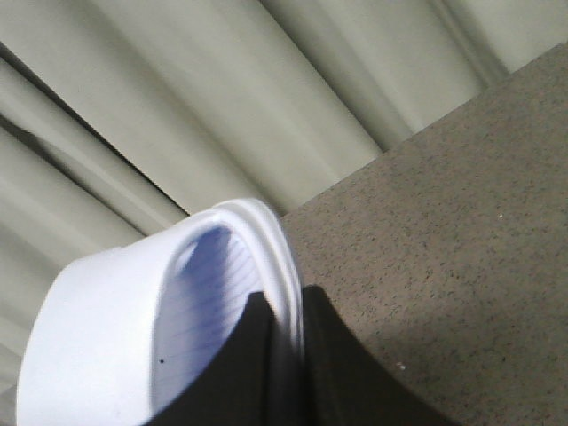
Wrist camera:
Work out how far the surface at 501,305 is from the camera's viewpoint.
I'd say 30.2 centimetres.
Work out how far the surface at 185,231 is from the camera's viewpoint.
I'd say 13.7 centimetres.
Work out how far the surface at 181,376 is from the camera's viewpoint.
I'd say 13.7 centimetres.
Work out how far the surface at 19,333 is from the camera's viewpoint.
I'd say 72.3 centimetres.
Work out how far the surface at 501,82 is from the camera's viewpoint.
I'd say 49.9 centimetres.
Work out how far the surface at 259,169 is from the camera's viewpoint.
I'd say 59.6 centimetres.
